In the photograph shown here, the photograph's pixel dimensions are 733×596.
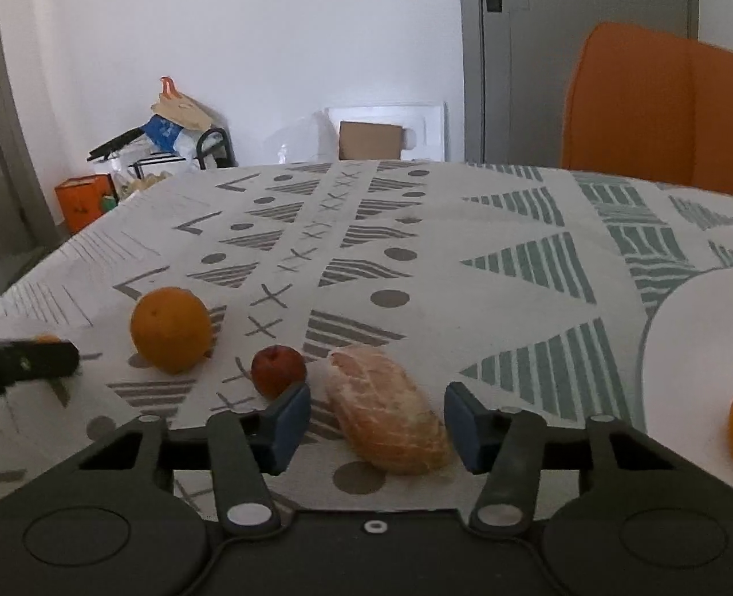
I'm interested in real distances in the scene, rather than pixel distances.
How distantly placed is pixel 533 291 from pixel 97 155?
6.593ft

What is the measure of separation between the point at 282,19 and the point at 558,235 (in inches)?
61.63

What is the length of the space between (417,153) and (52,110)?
7.008 ft

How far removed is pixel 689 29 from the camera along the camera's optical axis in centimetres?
94.8

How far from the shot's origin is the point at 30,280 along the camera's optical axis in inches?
11.57

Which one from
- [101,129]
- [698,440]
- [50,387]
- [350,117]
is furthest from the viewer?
[101,129]

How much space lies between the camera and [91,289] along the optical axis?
0.871 ft

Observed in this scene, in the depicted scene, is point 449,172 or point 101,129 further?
point 101,129

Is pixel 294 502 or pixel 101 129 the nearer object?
pixel 294 502

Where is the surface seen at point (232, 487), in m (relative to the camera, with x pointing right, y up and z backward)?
(-0.022, -0.032, -0.064)

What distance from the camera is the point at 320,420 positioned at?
0.548 feet

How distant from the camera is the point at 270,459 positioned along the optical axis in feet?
0.294

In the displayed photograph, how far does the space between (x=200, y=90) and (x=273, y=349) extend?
72.06 inches

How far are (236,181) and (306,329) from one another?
0.823 feet

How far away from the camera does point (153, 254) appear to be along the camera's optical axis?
29.6 centimetres

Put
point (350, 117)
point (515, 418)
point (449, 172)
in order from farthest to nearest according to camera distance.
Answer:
point (350, 117)
point (449, 172)
point (515, 418)

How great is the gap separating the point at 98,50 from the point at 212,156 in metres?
0.953

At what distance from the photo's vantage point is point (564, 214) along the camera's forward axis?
277 mm

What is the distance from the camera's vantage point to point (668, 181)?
49.6cm

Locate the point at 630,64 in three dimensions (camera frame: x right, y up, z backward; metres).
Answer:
(0.371, 0.329, -0.452)

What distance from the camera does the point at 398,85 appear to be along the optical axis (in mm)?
1428

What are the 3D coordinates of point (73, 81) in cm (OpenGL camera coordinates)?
(-160.0, 115.4, -168.4)

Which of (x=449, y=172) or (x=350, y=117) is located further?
(x=350, y=117)
